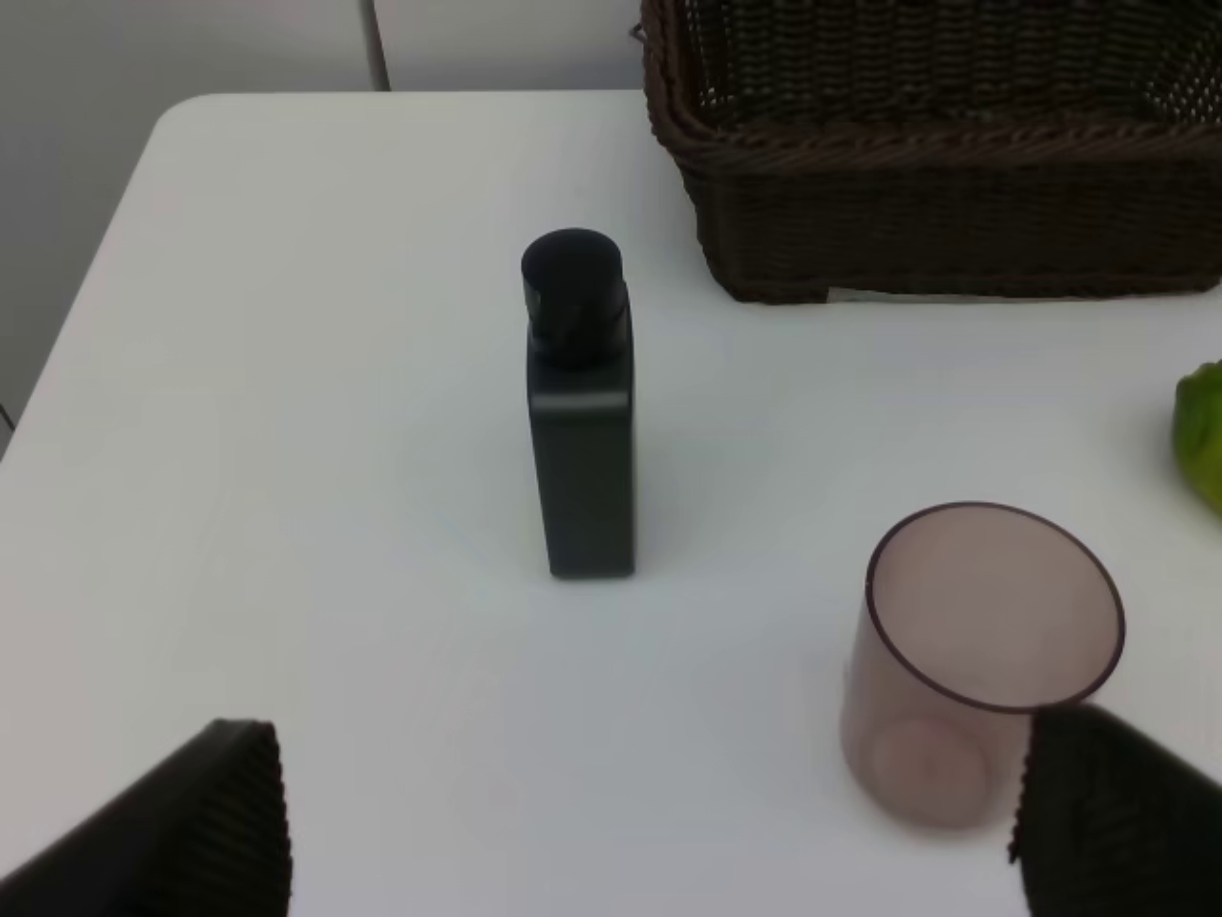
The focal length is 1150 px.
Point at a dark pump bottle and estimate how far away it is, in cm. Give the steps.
Location: (579, 342)
Edges: (530, 406), (633, 401)
Apparent size = √((633 - 530)² + (406 - 401)²) = 103 px
Actual size ≈ 3.2 cm
Depth = focal length · actual size / apparent size = 1150 · 3.2 / 103 = 35.7 cm
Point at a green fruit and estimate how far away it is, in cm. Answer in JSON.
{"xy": [1194, 390], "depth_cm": 44.2}
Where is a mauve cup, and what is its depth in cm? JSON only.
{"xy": [990, 621], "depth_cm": 35.3}
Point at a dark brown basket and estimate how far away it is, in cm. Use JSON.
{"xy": [986, 148], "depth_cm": 44.3}
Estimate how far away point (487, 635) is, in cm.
42.3
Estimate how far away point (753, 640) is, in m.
0.420
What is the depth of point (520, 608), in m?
0.430
